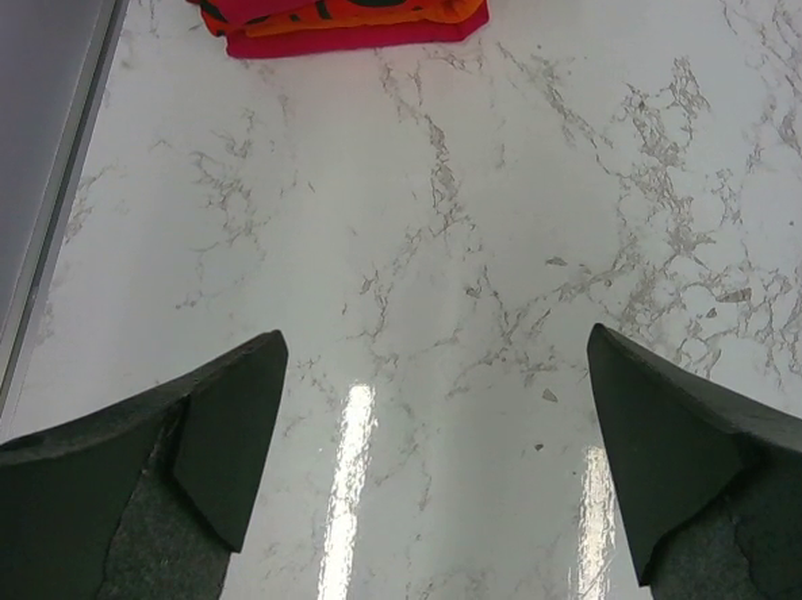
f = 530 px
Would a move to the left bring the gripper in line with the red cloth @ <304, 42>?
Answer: Yes
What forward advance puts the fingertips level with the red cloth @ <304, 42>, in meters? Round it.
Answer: Approximately 0.30 meters
